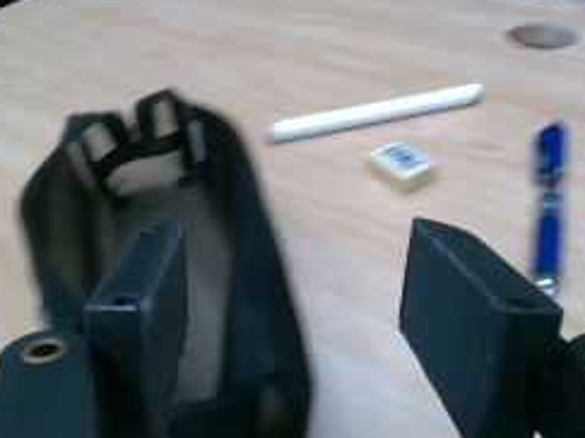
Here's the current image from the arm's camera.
Looking at this photo, what's the depth of the surface at <446, 181>?
Answer: About 30.6 cm.
Compare the surface at <506, 217> with the surface at <220, 13>: which one is closer to the camera?
Answer: The surface at <506, 217>.
How far from the camera would you say the surface at <494, 150> is?
Answer: About 32.6 cm.
Distance of the surface at <220, 13> relative to the surface at <215, 70>?
Answer: About 12.7 cm.
What's the camera's distance to the surface at <215, 70>?
Answer: About 43.3 cm.
Checking: how far is the surface at <133, 388> from the surface at <506, 217>?
Answer: About 24.9 cm.
Could you check if the surface at <133, 388> is closer to the camera than 10 cm? Yes or no?
Answer: Yes.
